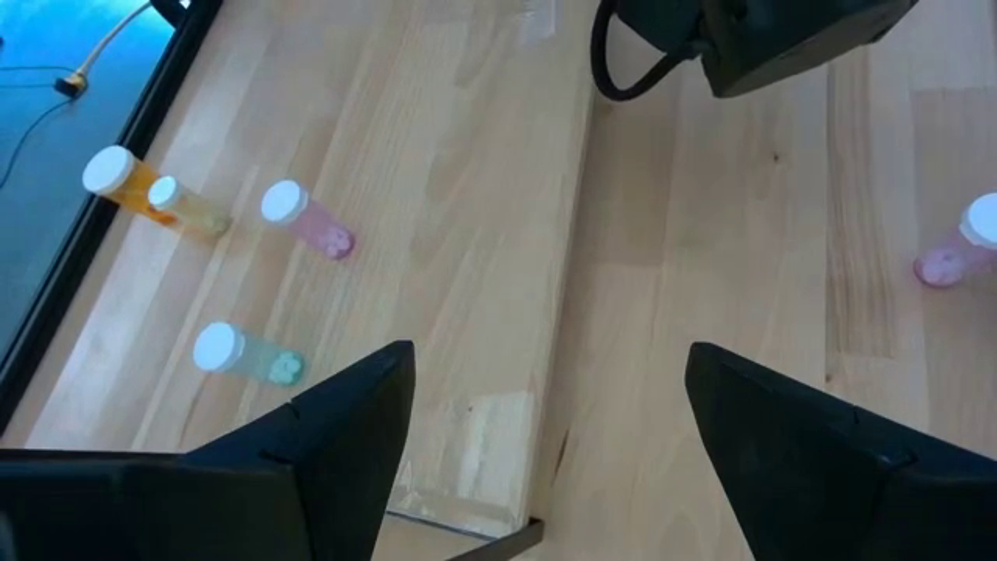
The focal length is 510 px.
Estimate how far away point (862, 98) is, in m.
0.329
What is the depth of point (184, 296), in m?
0.433
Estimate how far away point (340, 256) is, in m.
0.342
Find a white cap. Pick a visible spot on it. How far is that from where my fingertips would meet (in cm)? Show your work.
Where the fingertips would meet: pixel (549, 373), depth ~ 11.0 cm
White cap: pixel (112, 164), depth ~ 42.1 cm
Forward = object depth - fingertip depth = 42.1 - 11.0 = 31.1 cm
Right of the fingertips ~ -33.9 cm
Down from the fingertips ~ -12.1 cm
Distance = sqrt(forward**2 + right**2 + down**2) = sqrt(31.1**2 + (-33.9)**2 + (-12.1)**2) = 47.6 cm
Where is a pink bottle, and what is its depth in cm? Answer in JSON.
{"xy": [288, 208], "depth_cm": 29.1}
